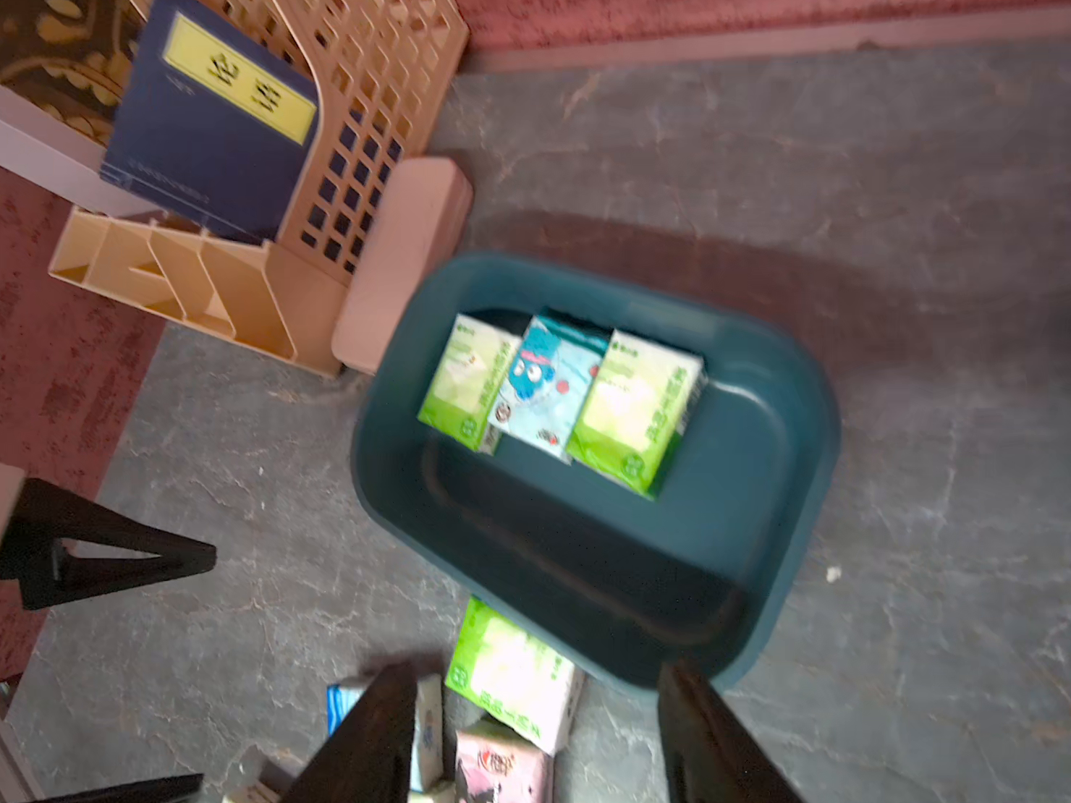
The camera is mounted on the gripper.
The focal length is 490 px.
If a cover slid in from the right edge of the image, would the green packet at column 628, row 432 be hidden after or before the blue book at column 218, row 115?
before
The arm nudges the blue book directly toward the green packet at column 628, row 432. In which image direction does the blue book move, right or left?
right
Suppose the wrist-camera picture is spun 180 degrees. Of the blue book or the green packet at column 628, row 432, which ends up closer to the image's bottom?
the blue book
